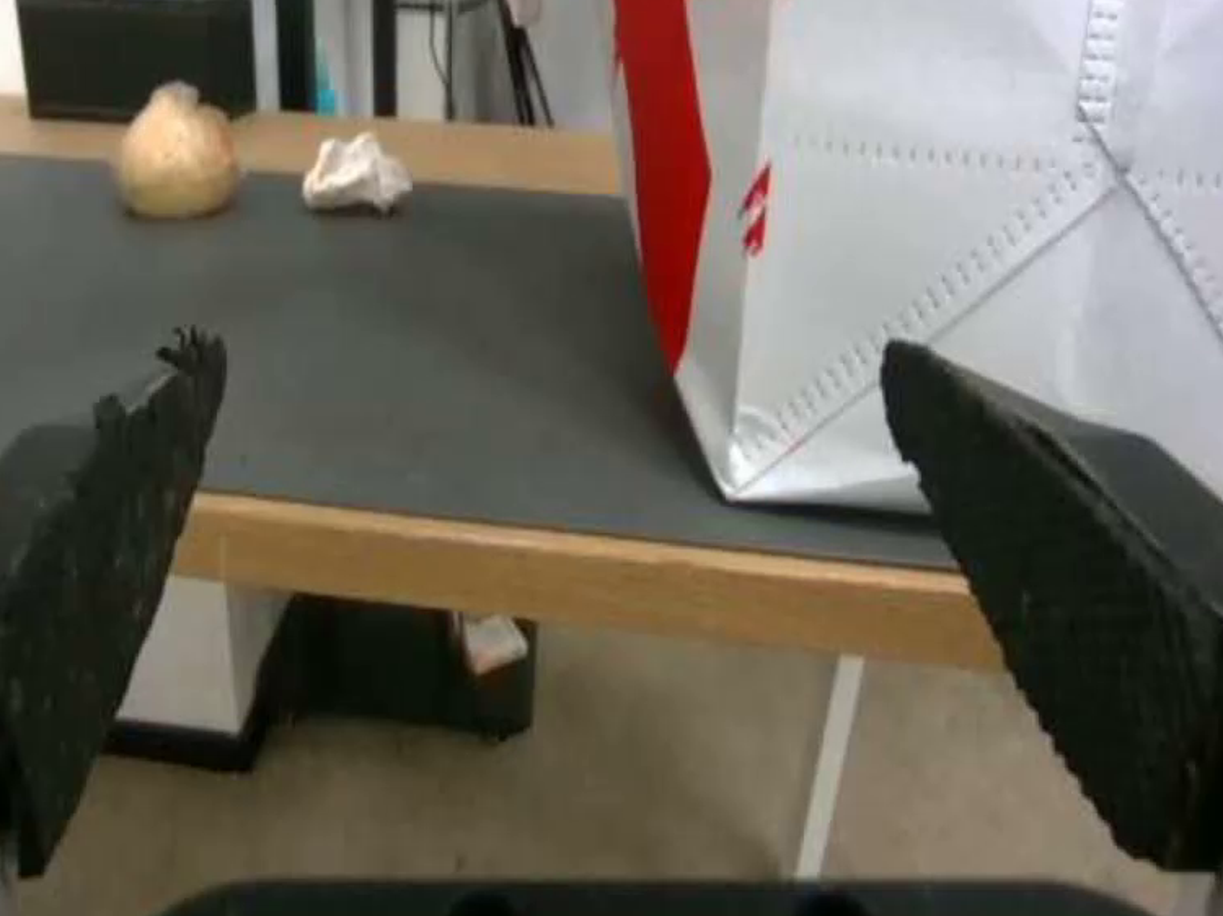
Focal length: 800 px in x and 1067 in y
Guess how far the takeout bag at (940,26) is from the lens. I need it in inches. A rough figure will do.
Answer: 9 inches
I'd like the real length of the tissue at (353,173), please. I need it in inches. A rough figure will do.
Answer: 3 inches
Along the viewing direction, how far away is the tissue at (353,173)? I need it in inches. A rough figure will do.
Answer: 22 inches
